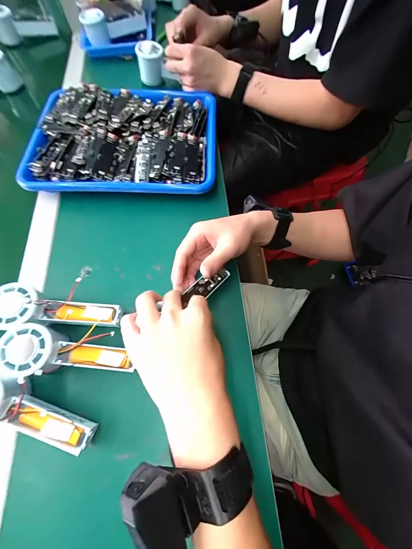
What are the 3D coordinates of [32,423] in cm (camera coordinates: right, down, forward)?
(-19.0, 16.3, 25.3)

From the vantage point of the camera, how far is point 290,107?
0.466m

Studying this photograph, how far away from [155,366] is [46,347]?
0.495 ft

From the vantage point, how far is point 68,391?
297mm

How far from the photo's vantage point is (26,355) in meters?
0.256

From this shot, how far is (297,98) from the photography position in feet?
1.482

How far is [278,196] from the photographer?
72.1 centimetres

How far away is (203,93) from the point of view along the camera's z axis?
467mm

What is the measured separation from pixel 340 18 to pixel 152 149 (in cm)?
38.0

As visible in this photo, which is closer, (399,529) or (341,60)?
(399,529)

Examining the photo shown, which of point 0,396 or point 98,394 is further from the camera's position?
point 98,394

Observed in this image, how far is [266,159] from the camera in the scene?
569mm

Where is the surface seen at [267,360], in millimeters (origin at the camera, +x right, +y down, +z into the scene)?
(118, 164, 438)

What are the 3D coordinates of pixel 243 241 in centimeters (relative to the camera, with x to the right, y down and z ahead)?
(4.9, -4.4, 30.4)

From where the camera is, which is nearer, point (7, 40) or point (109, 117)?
point (109, 117)

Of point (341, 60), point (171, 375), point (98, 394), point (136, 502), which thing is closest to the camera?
point (136, 502)

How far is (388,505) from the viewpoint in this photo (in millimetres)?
215

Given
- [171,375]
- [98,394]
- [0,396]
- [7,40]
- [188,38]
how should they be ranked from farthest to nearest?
[7,40], [188,38], [98,394], [0,396], [171,375]

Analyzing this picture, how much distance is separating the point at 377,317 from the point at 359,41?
1.392 feet

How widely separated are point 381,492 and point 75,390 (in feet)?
1.167

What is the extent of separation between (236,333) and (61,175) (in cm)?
39.2

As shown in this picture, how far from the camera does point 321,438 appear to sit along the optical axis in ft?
1.114

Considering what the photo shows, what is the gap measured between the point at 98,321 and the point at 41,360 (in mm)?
69
